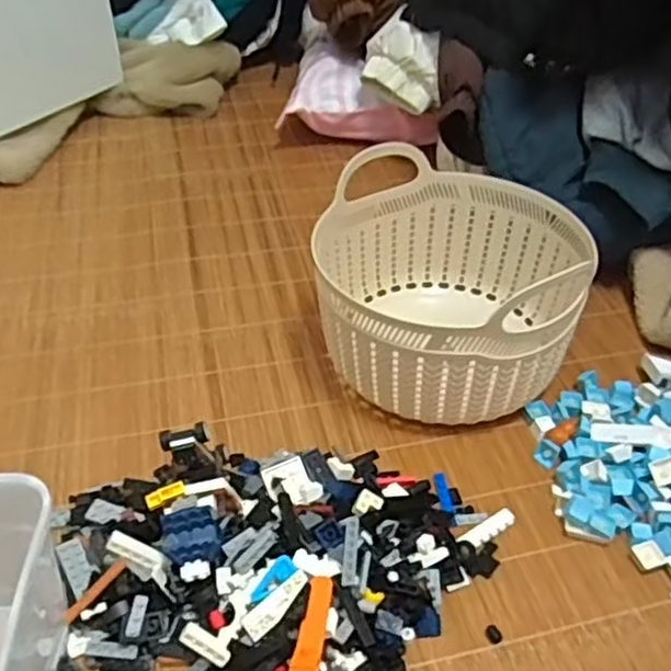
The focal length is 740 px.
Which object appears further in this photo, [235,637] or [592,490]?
[592,490]

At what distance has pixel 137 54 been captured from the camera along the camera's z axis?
41.10 inches

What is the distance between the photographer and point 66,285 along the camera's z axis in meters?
0.76

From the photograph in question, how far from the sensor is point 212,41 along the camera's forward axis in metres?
1.05

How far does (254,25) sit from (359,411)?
750mm

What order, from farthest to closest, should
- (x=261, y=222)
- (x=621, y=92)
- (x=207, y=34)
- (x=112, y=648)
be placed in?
(x=207, y=34) → (x=261, y=222) → (x=621, y=92) → (x=112, y=648)

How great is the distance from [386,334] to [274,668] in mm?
232

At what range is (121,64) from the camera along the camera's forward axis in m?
1.05

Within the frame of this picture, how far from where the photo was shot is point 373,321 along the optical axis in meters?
0.54

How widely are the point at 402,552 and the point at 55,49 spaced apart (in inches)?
31.67

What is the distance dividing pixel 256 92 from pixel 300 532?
31.33 inches

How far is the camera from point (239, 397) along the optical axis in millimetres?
638

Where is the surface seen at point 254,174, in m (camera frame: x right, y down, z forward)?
(-0.101, -0.202, 0.933)

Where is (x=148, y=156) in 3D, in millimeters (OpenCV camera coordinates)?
(-241, -232, 965)

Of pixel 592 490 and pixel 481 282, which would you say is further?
pixel 481 282

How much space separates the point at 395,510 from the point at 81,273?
0.44 m

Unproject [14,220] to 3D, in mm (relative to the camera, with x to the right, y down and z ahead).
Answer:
(-361, -129, 847)

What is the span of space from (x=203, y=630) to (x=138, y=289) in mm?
388

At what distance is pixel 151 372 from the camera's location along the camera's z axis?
0.66 meters

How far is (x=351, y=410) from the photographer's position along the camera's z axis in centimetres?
62.6

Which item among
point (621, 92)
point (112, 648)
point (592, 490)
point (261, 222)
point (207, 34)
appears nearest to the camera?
point (112, 648)

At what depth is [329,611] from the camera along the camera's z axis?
1.519ft

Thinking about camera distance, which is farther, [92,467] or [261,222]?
[261,222]
